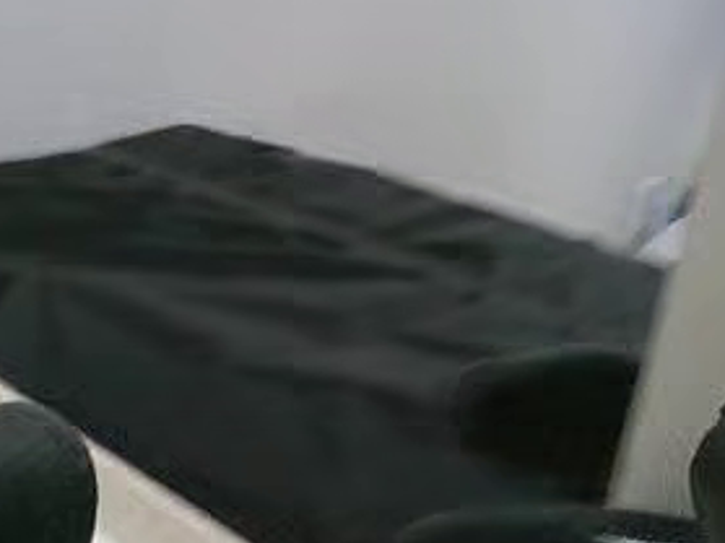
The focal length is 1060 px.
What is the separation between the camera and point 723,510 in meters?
0.096

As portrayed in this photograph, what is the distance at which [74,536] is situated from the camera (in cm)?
8.7

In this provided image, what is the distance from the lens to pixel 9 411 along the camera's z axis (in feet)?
0.299

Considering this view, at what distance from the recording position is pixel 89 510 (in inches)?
3.59
